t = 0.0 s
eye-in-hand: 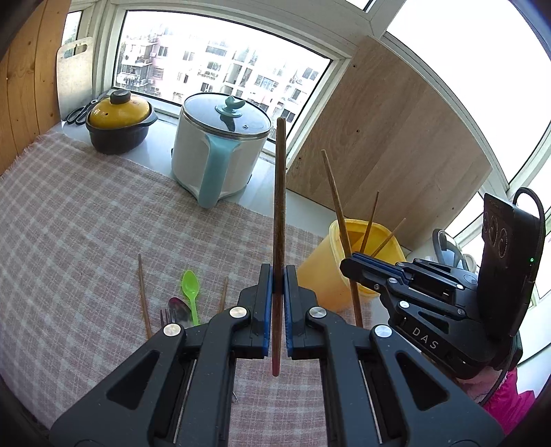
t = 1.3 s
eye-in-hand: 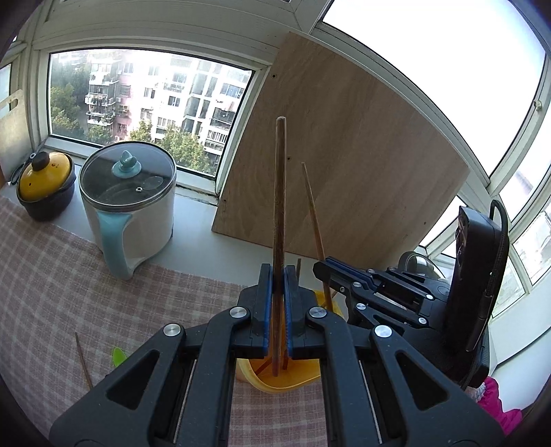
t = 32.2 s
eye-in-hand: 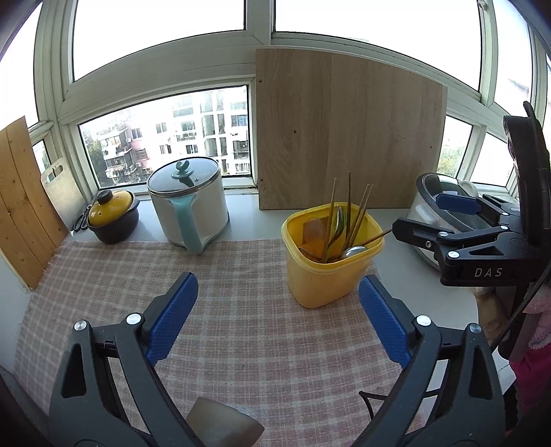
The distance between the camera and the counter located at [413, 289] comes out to 36.0 cm.
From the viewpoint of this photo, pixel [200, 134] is 57.3 cm away.
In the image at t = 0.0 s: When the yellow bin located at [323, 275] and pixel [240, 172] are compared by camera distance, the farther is pixel [240, 172].
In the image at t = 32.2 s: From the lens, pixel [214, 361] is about 26.6 cm away.
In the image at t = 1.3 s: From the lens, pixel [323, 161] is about 36.8 cm away.
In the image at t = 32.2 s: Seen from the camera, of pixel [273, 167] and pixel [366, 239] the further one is pixel [273, 167].
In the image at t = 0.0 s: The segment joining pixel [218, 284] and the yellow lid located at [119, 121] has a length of 36.5 cm.
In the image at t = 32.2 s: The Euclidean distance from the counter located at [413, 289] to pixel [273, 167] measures 43.0 cm.
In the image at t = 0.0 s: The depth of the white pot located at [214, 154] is 27.9 cm.
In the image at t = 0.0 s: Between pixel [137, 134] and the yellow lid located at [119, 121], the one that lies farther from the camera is pixel [137, 134].
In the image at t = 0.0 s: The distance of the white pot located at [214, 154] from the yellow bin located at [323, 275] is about 22.2 cm.
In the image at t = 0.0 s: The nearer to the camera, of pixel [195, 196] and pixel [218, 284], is pixel [218, 284].
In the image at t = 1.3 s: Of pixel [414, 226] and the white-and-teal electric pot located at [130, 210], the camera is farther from pixel [414, 226].
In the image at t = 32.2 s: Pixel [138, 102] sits 46.1 cm from the camera.
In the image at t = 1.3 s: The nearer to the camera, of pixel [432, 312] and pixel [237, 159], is pixel [432, 312].
